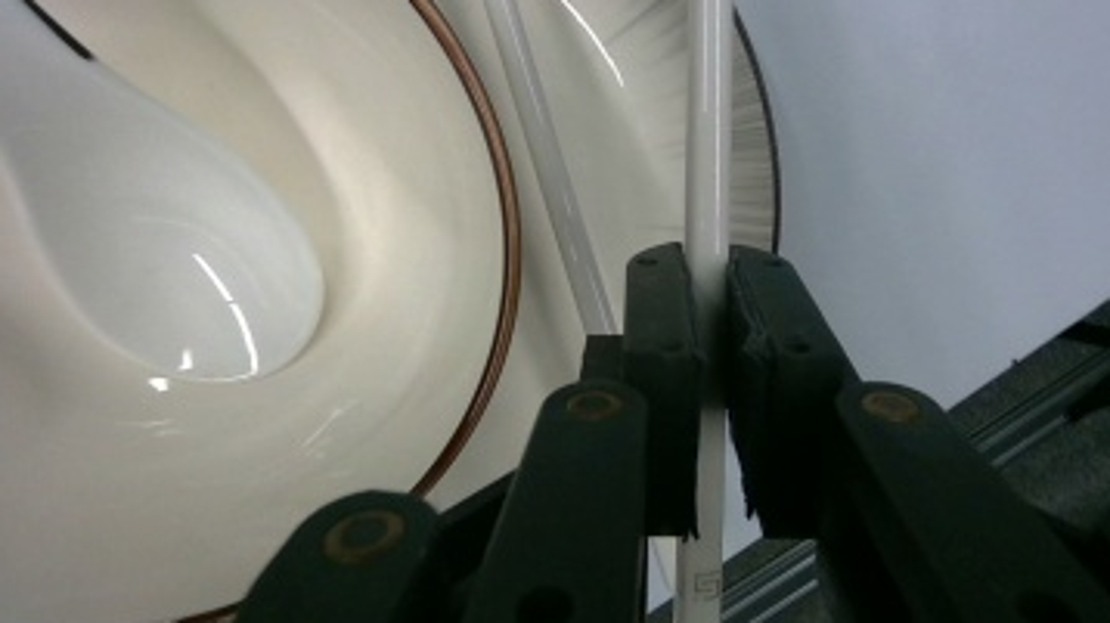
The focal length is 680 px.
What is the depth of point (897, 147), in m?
0.19
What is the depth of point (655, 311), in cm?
8.5
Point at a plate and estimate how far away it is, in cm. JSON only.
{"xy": [162, 472], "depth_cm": 13.8}
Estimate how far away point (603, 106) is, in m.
0.16
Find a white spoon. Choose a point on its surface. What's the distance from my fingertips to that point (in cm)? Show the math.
Where the fingertips would meet: at (700, 299), depth ≈ 11.2 cm
White spoon: at (175, 246), depth ≈ 12.9 cm
Forward = object depth - fingertip depth = 12.9 - 11.2 = 1.7 cm
Right of the fingertips ≈ -10.0 cm
Down from the fingertips ≈ -0.9 cm
Total distance = √(forward² + right² + down²) = √(1.7² + (-10.0)² + (-0.9)²) = 10.2 cm
